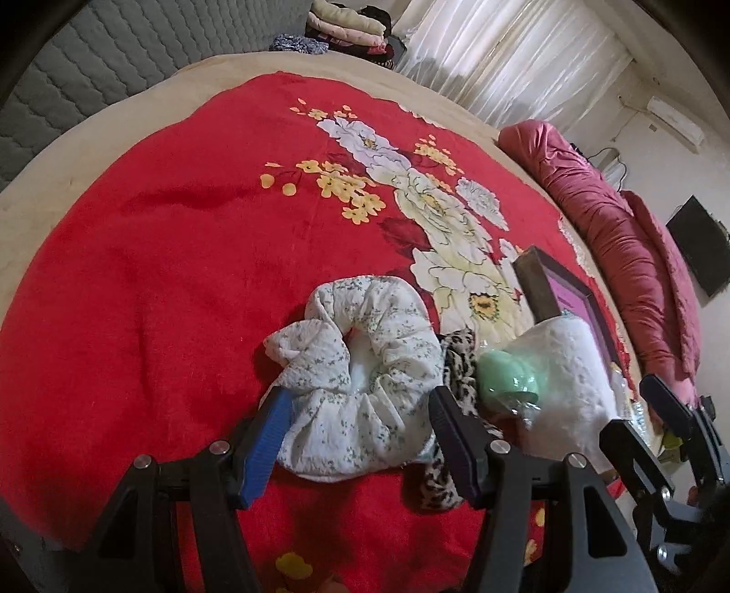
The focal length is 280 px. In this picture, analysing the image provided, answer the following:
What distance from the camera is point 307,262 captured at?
0.182 m

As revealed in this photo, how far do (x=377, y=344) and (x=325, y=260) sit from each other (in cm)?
8.4

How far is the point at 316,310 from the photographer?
140 mm

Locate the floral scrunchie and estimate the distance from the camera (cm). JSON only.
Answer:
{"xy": [360, 365], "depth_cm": 13.4}

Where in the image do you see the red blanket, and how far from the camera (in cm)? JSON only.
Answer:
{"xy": [136, 297], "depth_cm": 11.7}

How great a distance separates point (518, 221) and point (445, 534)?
1.665 feet

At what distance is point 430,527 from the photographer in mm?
126

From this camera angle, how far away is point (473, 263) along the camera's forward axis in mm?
271

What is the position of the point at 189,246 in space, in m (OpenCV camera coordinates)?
(-0.110, -0.046, 0.150)

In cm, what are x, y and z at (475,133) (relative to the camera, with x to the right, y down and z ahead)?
(44.2, -72.1, 85.0)

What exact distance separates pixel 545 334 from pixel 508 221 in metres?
0.322

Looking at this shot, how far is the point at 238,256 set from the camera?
0.162m

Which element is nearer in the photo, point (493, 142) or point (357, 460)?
point (357, 460)

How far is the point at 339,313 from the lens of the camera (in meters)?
0.140

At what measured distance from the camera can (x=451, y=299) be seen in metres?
0.222

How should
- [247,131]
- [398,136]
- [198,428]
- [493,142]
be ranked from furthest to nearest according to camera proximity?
[493,142] > [398,136] > [247,131] > [198,428]

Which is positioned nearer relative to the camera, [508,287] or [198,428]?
[198,428]

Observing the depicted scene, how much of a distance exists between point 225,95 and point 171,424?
42.7cm

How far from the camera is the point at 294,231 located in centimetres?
19.1
